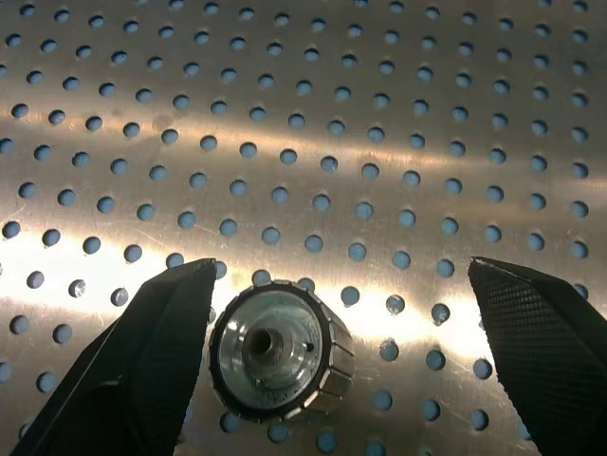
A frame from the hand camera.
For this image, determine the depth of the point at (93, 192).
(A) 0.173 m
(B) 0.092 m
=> A
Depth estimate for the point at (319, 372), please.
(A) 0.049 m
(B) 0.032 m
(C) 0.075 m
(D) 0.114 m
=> D
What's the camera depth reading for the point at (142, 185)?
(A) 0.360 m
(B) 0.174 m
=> B
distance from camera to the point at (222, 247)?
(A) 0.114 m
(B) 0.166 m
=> B
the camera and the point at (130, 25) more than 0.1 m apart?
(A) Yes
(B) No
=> A
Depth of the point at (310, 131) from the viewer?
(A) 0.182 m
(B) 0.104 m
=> A
